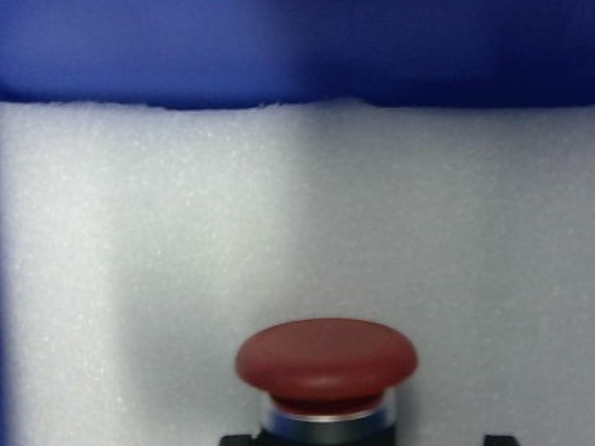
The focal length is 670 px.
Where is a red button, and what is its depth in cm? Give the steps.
Location: (317, 364)
Edge pixels: (237, 366), (415, 366)
Apparent span = 415 - 237 = 178 px
Physical span ≈ 4.2 cm
Depth = focal length * physical span / apparent span = 670 * 4.2 / 178 = 15.8 cm
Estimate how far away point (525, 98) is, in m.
0.184
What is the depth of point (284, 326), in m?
0.171
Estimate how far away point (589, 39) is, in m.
0.163
